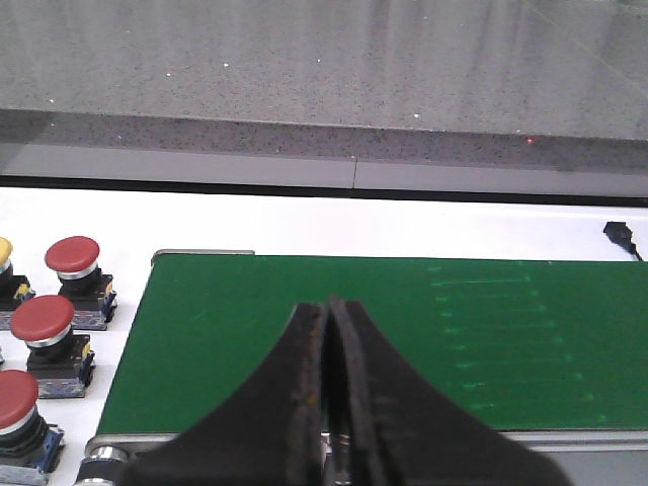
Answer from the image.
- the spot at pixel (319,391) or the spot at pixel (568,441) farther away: the spot at pixel (568,441)
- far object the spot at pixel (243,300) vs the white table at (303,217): the white table at (303,217)
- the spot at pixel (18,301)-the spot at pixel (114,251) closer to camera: the spot at pixel (18,301)
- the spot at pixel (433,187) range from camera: 0.599 m
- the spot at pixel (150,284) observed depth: 0.369 m
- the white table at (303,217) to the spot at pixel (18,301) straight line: 0.279 m
